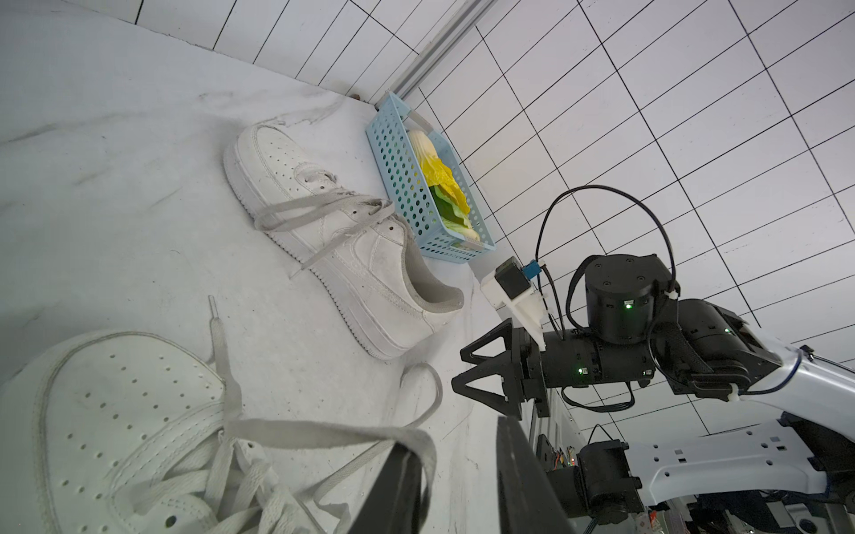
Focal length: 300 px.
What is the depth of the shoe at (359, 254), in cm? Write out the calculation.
Physical size: about 26.0 cm
Endpoints: (246, 129), (430, 334)
Apparent size = sqrt((430 - 246)^2 + (334 - 129)^2) = 275 px
Depth = focal length * physical size / apparent size = 300 * 26.0 / 275 = 28.4 cm
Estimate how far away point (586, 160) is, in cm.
58.8
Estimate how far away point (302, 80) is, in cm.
49.5
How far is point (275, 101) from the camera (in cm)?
40.3
